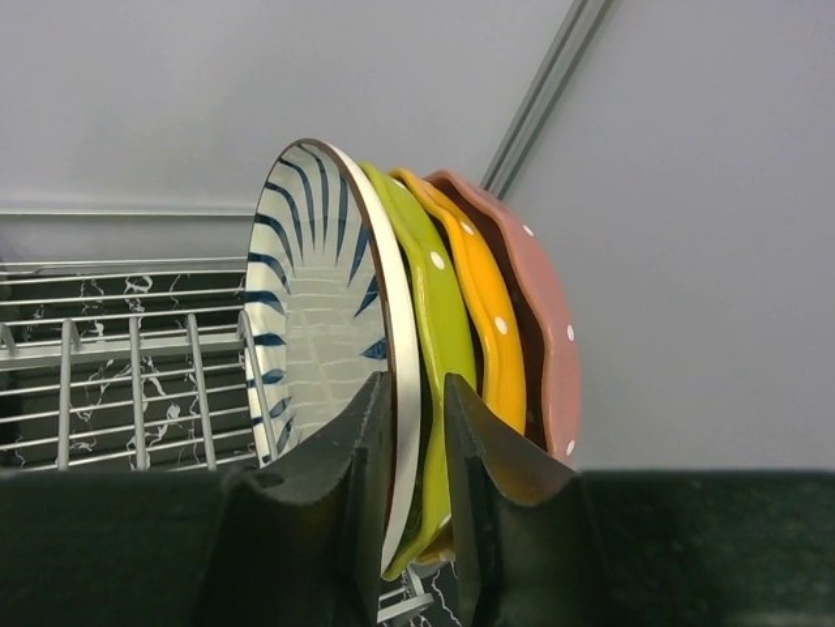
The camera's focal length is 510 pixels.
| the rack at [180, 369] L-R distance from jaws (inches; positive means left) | 9.5 |
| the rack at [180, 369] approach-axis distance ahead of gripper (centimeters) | 21.3 |
